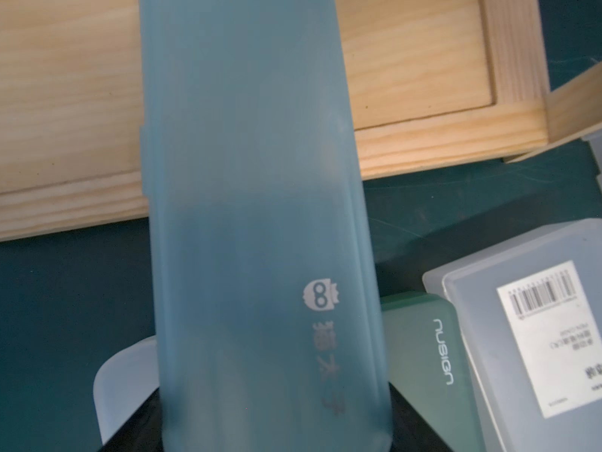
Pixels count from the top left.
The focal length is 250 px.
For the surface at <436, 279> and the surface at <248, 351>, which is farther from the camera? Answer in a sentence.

In this photo, of the surface at <436, 279> and the surface at <248, 351>, the more distant one is the surface at <436, 279>.

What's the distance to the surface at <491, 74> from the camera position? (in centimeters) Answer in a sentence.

The estimated depth of the surface at <491, 74> from the camera is 12.0 centimeters.

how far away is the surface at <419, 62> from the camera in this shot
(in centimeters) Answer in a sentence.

Looking through the camera, the surface at <419, 62> is about 12.1 centimeters away.

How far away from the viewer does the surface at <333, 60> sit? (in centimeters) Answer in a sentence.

The distance between the lens and the surface at <333, 60> is 10.4 centimeters.

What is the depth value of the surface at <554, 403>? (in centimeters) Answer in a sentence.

The surface at <554, 403> lies at roughly 11.6 centimeters from the camera.

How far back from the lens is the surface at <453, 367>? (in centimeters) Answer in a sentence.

The range from the camera to the surface at <453, 367> is 11.4 centimeters.

